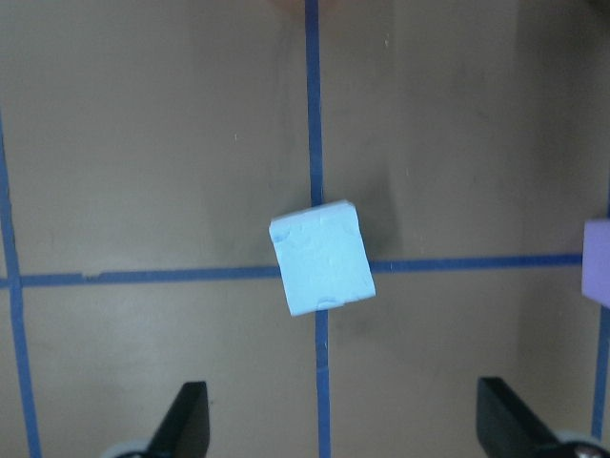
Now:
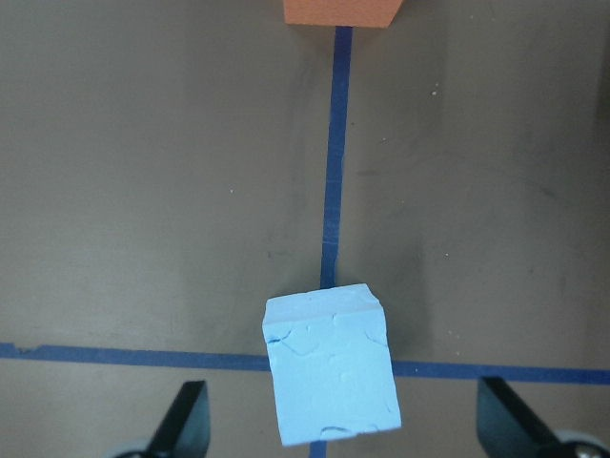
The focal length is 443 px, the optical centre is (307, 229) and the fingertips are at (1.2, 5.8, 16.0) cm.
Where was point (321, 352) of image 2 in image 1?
[313, 245]
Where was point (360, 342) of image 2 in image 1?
[341, 235]
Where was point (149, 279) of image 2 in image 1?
[178, 212]
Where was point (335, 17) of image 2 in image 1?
out of view
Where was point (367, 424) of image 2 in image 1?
[351, 294]
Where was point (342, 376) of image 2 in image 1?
[330, 261]
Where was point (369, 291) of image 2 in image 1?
[347, 204]
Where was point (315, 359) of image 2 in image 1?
[309, 250]
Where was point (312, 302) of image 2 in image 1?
[304, 215]
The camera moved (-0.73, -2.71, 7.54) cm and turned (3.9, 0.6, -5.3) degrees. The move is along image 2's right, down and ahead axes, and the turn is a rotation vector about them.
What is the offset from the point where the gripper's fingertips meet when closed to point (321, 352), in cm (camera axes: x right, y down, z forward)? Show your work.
In image 1: (313, 245)
Lens distortion: small
With the camera's turn undone = (313, 245) rotated by (-3.9, -0.6, 5.3) degrees = (305, 276)
Disparity in y = 276 - 352 = -76 px
Pixels from centre = 276 - 229 = 47 px
Depth = (focal length * move down - pixels from centre * move ahead) / disparity = (443 * (-2.71) - 47 * 7.54) / (-76) = (-1200.53 - 354.38) / (-76) = -1554.91 / (-76) = 20.5 cm
Right of the camera = (x - centre x) * depth / focal length = (321 - 307) * 20.5 / 443 = 0.6 cm
Down from the camera = (y - centre y) * depth / focal length = (352 - 229) * 20.5 / 443 = 5.7 cm
Offset = (right, down, depth) - fingertips = (0.6, 5.7, 20.5) - (1.2, 5.8, 16.0) = (-0.6, -0.1, 4.5) cm
Would closing now pinch that exact spot? no
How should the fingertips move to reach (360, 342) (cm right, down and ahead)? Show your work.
In image 1: (341, 235)
Lens distortion: small
With the camera's turn undone = (341, 235) rotated by (-3.9, -0.6, 5.3) degrees = (334, 268)
Disparity in y = 268 - 342 = -74 px
Pixels from centre = 268 - 229 = 39 px
Depth = (focal length * move down - pixels from centre * move ahead) / disparity = (443 * (-2.71) - 39 * 7.54) / (-74) = (-1200.53 - 294.06) / (-74) = -1494.59 / (-74) = 20.2 cm
Right of the camera = (x - centre x) * depth / focal length = (360 - 307) * 20.2 / 443 = 2.4 cm
Down from the camera = (y - centre y) * depth / focal length = (342 - 229) * 20.2 / 443 = 5.2 cm
Offset = (right, down, depth) - fingertips = (2.4, 5.2, 20.2) - (1.2, 5.8, 16.0) = (1.2, -0.6, 4.2) cm
Would closing now pinch that exact spot? no
